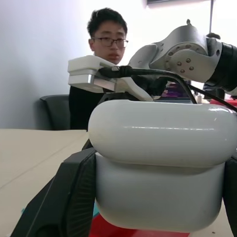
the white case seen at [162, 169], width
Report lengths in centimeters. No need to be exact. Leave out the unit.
5
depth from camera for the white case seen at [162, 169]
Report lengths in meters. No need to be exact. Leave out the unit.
0.09
